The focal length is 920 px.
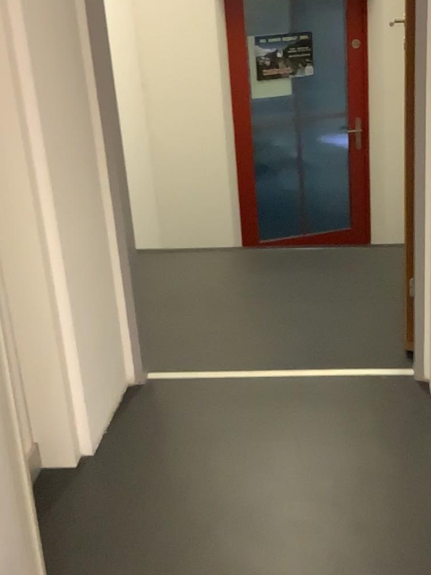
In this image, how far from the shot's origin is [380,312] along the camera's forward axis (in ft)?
11.4

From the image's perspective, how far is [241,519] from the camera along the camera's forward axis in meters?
2.33

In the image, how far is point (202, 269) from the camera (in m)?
4.07

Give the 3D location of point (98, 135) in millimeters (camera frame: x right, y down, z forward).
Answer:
(-339, -445, 2740)

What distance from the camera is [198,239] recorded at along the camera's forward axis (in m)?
5.00

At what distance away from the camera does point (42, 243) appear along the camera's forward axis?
95.3 inches

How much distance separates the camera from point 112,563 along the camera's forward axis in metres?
2.23

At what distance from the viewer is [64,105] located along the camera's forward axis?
249 cm

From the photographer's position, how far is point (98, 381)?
2.83 m

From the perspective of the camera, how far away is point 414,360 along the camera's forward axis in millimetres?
2868

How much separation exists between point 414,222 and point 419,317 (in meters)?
0.29

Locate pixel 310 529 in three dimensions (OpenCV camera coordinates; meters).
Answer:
(0.24, 0.60, 2.27)

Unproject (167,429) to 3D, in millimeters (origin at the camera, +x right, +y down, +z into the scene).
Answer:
(-140, 425, 2783)
